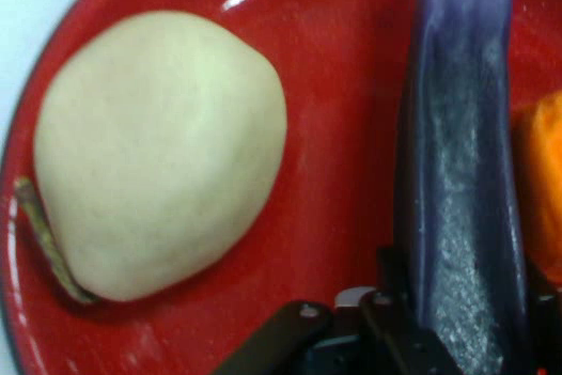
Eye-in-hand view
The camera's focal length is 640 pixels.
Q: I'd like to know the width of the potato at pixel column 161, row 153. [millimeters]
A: Around 88 millimeters across.
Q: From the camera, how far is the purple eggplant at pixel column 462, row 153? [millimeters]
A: Its depth is about 168 millimeters.
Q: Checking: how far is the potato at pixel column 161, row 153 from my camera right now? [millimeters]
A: The camera is 187 millimeters from the potato at pixel column 161, row 153.
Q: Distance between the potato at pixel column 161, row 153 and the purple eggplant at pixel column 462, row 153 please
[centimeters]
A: 8.5 centimeters
